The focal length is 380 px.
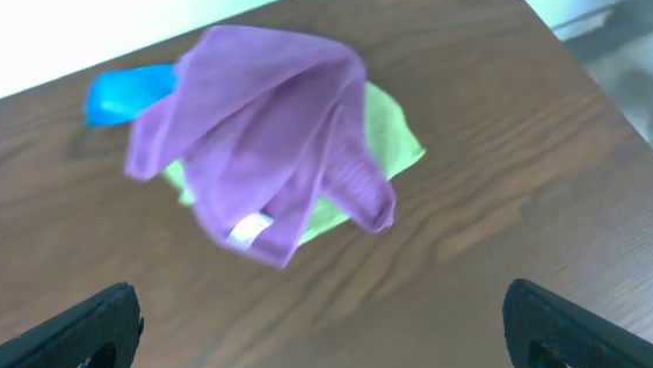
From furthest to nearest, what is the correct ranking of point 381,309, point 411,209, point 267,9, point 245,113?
point 267,9 → point 411,209 → point 381,309 → point 245,113

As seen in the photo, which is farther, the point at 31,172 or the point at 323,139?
the point at 31,172

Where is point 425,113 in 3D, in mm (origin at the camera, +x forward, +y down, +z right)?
(399, -75, 104)

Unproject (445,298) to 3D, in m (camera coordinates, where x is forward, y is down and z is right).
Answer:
(0.341, 0.102, 0.106)

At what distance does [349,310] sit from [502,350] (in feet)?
0.443

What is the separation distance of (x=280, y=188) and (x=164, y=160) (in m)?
0.098

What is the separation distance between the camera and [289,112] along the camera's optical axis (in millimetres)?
309

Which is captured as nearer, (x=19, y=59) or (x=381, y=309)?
(x=381, y=309)

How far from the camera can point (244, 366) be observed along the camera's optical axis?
0.315m

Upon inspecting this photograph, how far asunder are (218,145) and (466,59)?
0.965 feet

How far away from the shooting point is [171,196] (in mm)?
357

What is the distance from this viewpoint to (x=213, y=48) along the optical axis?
0.328 meters

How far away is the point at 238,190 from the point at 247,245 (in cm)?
5.0

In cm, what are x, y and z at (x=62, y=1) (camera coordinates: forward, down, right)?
(35.0, -17.7, -25.8)

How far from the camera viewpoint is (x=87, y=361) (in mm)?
84

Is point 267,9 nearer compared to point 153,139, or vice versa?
point 153,139

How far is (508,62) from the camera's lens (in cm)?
42.7

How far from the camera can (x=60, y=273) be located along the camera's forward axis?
1.080 ft

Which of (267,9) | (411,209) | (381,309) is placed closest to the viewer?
(381,309)

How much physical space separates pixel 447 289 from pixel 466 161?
0.421 feet

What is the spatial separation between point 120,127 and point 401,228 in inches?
11.86

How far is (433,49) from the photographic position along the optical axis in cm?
42.7

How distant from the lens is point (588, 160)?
392 mm
